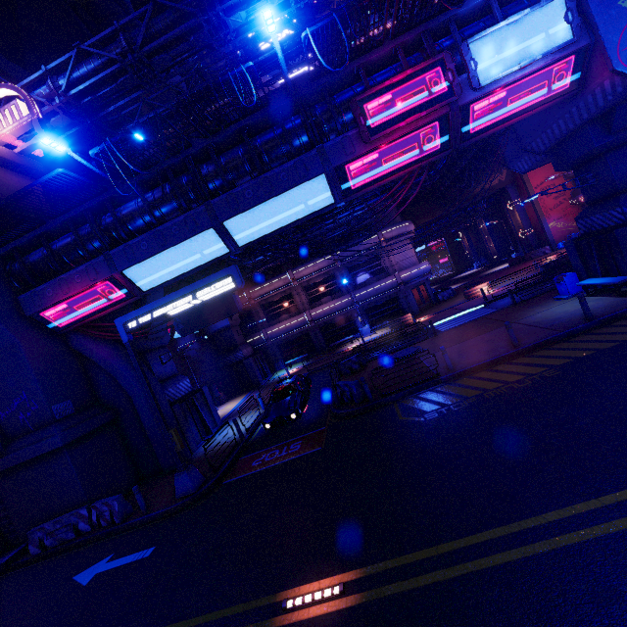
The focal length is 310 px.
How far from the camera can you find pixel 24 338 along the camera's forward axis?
13812 millimetres

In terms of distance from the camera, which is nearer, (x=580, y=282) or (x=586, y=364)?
(x=586, y=364)

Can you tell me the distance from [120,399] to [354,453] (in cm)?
1254

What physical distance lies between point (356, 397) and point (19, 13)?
52405 millimetres

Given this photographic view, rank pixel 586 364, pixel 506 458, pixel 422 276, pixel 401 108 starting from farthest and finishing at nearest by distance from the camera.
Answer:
1. pixel 422 276
2. pixel 401 108
3. pixel 586 364
4. pixel 506 458

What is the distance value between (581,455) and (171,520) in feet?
39.5

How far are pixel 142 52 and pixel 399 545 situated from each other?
24603mm

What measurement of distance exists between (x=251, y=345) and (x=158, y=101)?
29778 mm

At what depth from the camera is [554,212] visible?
35.5 meters

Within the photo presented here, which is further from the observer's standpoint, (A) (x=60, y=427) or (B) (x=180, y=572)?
(A) (x=60, y=427)

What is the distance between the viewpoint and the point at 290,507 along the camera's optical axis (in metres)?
8.67

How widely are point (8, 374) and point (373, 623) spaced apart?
17.0 m

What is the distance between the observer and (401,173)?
12.9 meters

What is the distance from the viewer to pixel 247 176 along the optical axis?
1298cm

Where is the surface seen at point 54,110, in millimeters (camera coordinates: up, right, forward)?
(12300, -15679, 18969)

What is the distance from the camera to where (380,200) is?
521 inches

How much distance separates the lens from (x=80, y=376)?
51.4ft

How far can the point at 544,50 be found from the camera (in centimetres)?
1078

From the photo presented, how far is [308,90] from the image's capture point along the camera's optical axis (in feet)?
39.0

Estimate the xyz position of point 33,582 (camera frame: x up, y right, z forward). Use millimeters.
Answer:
(-9101, -9466, 10609)

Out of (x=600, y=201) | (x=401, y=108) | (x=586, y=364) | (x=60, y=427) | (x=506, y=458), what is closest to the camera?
(x=506, y=458)

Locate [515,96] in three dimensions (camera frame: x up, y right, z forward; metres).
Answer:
(8.08, 7.54, 11.68)

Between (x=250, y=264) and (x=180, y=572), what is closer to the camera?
(x=180, y=572)
